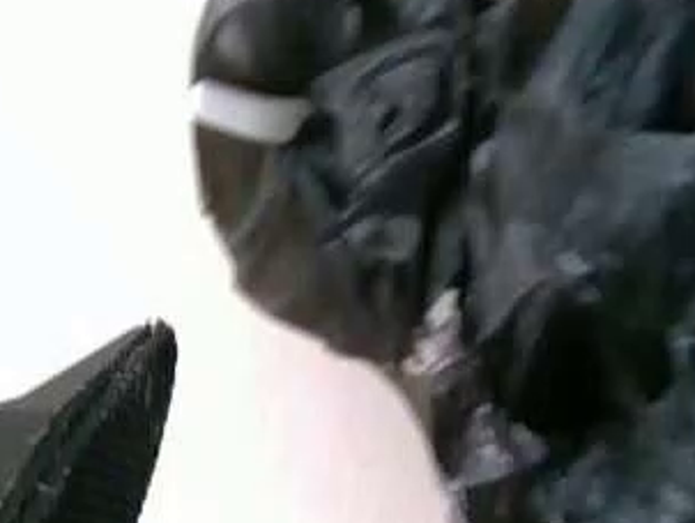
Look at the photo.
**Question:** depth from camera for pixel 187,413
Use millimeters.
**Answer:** Around 247 mm.

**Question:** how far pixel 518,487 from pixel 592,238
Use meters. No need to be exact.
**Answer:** They're about 0.04 m apart.

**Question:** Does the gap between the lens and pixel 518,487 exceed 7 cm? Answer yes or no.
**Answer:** yes

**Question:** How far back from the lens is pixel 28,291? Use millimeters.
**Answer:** Estimated at 255 mm.

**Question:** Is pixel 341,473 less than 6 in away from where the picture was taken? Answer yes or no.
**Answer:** no

